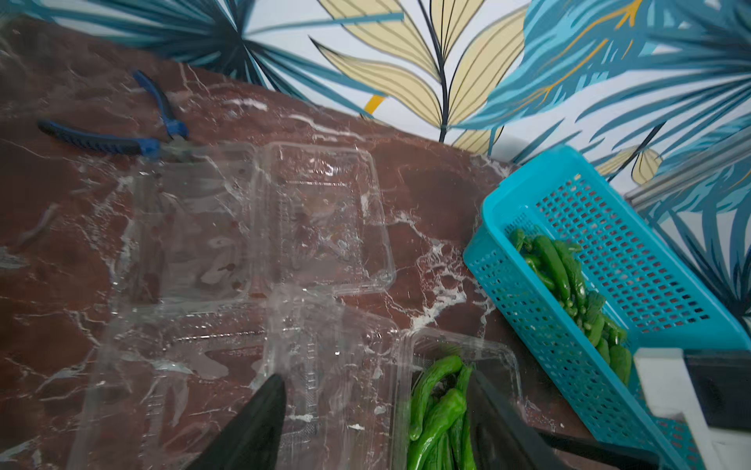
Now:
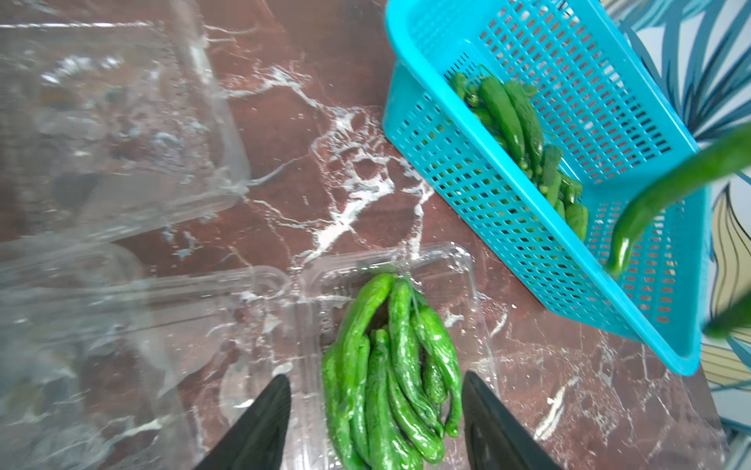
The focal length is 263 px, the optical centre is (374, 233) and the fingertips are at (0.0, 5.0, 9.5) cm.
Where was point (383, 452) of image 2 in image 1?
out of view
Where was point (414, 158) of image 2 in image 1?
[483, 281]
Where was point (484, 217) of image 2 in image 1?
[535, 336]
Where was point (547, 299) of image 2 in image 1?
[593, 425]
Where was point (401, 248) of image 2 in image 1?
[469, 344]
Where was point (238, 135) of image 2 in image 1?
[391, 252]
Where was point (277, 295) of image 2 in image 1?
[384, 354]
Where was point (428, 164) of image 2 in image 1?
[494, 288]
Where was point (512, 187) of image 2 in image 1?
[555, 317]
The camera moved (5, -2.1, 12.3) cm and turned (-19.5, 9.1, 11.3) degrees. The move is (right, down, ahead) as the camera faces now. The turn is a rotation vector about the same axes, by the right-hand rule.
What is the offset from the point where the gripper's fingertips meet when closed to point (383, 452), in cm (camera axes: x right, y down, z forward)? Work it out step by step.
Match in image 1: out of view, so can't triangulate
Estimated depth ≈ 17.4 cm
Right of the camera ≈ 0.6 cm
Down from the camera ≈ 13.5 cm
Offset = (right, down, depth) - fingertips = (0.6, 13.5, 17.4) - (0.0, 5.0, 9.5) = (0.6, 8.5, 7.9) cm
Between the fingers? no
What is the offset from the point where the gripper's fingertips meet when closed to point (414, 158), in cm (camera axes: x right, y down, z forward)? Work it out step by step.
Match in image 1: (483, 281)
Lens distortion: small
Corrected for the turn = (483, 281) rotated by (19.5, -9.1, -11.3) degrees = (436, 173)
Disparity in x = 436 - 414 = 22 px
Pixels from centre = 436 - 374 = 62 px
Depth = (focal length · move right - pixels from centre · move ahead) / disparity = (263 · 5 - 62 · 12.3) / 22 = (1315 - 762.6) / 22 = 552.4 / 22 = 25.1 cm
Right of the camera ≈ 3.8 cm
Down from the camera ≈ -6.7 cm
Offset = (right, down, depth) - fingertips = (3.8, -6.7, 25.1) - (0.0, 5.0, 9.5) = (3.8, -11.7, 15.6) cm
Between the fingers? no
